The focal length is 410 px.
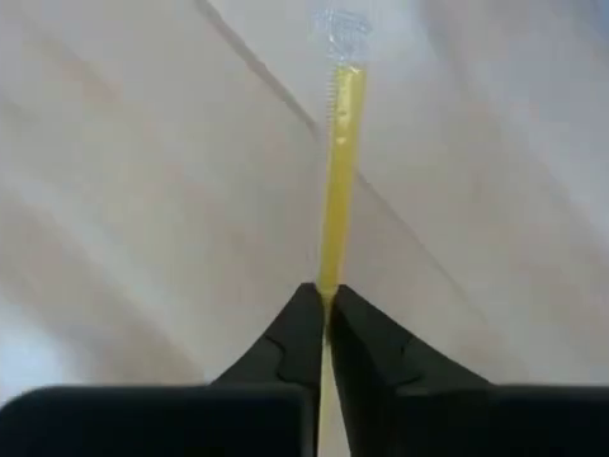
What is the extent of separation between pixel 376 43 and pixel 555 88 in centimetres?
7.2

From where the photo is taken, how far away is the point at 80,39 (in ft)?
0.647

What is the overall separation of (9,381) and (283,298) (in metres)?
0.180

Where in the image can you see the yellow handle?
(326, 286)

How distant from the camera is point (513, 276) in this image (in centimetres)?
17.9

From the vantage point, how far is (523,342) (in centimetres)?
18.3

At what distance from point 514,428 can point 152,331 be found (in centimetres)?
20.9

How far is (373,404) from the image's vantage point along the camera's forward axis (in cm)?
6.8

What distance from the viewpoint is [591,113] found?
0.164m

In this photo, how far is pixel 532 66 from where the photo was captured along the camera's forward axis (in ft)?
0.542

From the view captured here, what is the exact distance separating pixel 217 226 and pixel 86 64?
10.4cm

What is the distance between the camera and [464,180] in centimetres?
17.7

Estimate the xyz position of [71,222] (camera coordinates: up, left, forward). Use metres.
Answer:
(0.003, 0.125, 0.215)

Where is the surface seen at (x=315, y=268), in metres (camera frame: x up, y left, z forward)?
(-0.019, -0.005, 0.194)

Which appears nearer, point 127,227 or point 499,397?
point 499,397

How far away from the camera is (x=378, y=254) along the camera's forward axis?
188mm

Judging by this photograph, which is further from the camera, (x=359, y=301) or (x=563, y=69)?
(x=563, y=69)
